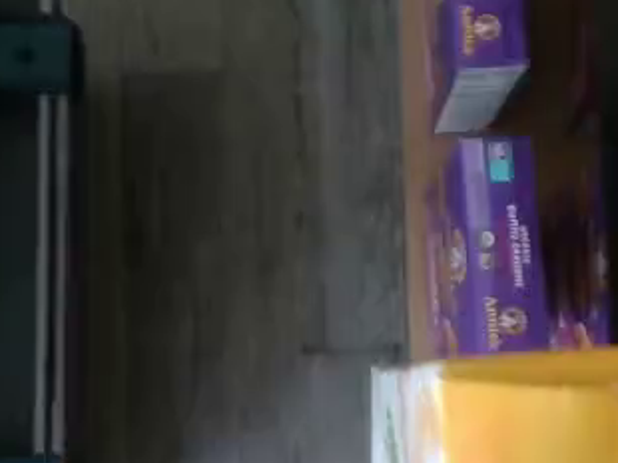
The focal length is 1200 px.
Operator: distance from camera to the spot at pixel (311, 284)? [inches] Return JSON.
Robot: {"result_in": 39.5}
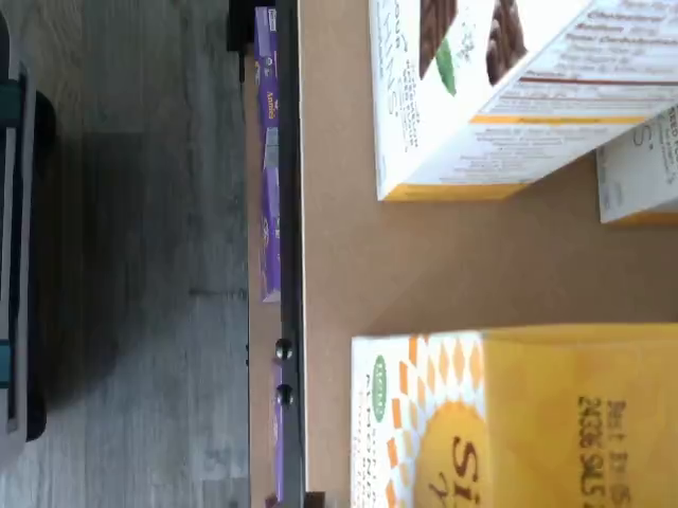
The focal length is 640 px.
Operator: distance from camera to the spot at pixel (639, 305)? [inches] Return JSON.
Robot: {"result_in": 10.4}
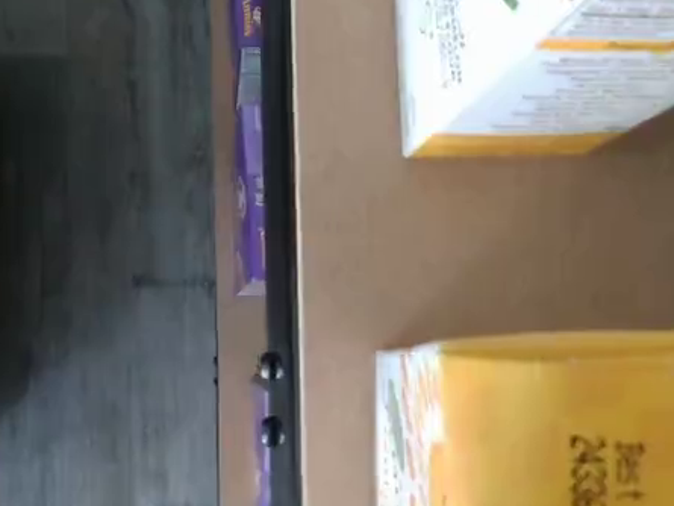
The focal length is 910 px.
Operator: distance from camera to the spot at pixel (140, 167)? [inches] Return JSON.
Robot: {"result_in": 38.0}
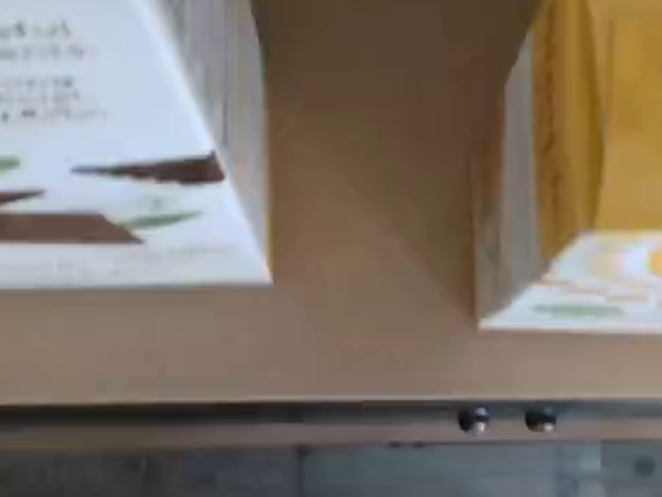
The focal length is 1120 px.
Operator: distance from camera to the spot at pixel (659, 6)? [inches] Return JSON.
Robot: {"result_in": 6.4}
